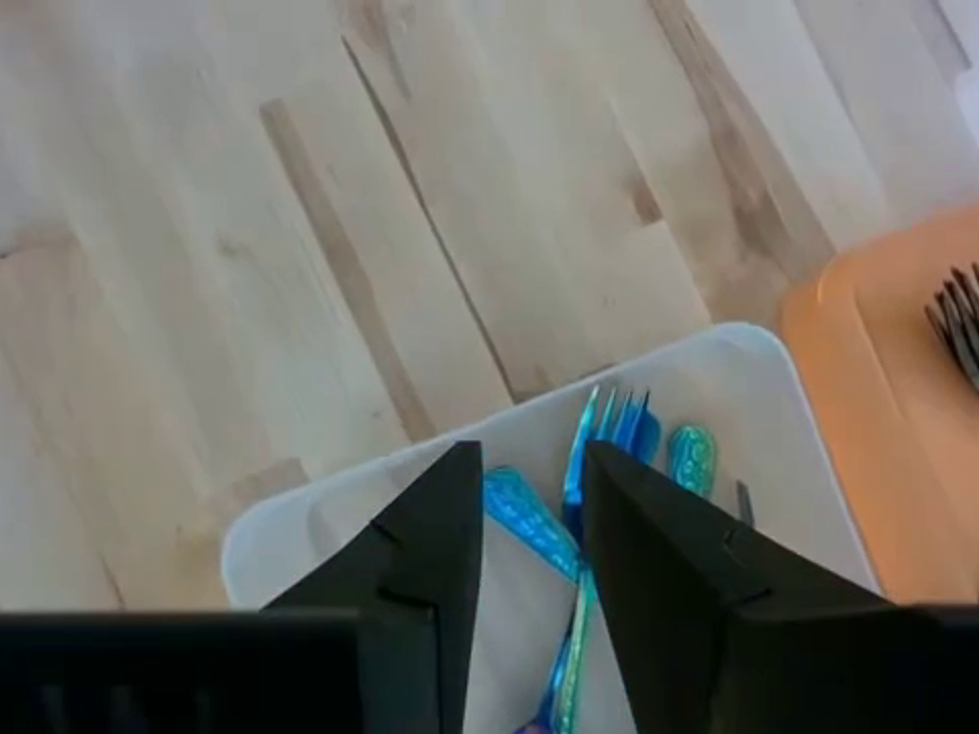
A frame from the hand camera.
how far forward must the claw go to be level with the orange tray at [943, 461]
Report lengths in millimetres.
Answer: 141mm
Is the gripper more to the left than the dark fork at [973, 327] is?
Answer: yes
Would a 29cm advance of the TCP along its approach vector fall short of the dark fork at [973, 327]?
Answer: no
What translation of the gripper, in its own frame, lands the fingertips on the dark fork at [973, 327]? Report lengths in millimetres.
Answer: right by 181mm; down by 22mm; forward by 151mm
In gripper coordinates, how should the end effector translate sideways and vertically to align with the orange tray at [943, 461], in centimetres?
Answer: right by 17.5cm; down by 7.6cm
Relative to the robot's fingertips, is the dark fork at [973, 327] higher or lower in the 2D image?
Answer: higher
